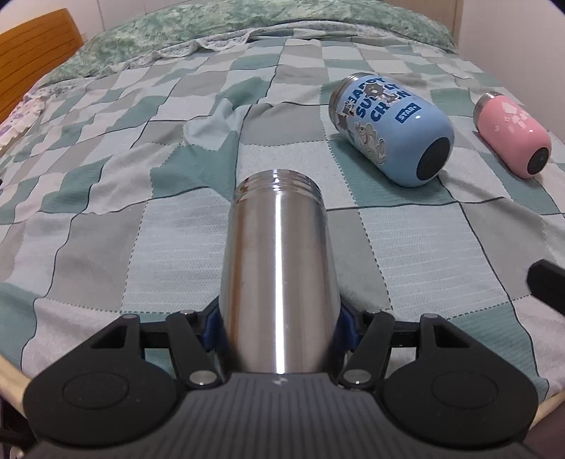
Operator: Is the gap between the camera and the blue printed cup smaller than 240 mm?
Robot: yes
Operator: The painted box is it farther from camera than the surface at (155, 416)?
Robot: painted box not visible
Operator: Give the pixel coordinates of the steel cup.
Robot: (279, 268)
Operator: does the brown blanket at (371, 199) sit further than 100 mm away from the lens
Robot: not in the image
